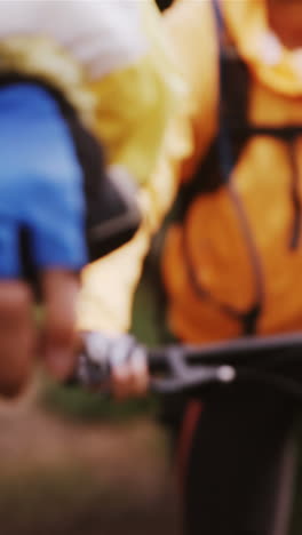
* **the brake lever at x=189, y=374 depth value:** 1.98 m.
* **the spot at pixel x=8, y=181 camera depth:** 1.29 m.
* **the spot at pixel x=70, y=217 depth estimate:** 1.32 m.
* **true distance the brake lever at x=189, y=374 to the spot at pixel x=24, y=42:** 0.75 m.
* **est. distance the spot at pixel x=70, y=217 to the spot at pixel x=8, y=181:** 0.06 m.
* **the spot at pixel x=201, y=48 depth:** 2.01 m.
* **viewer distance to the spot at pixel x=24, y=42:** 1.31 m.
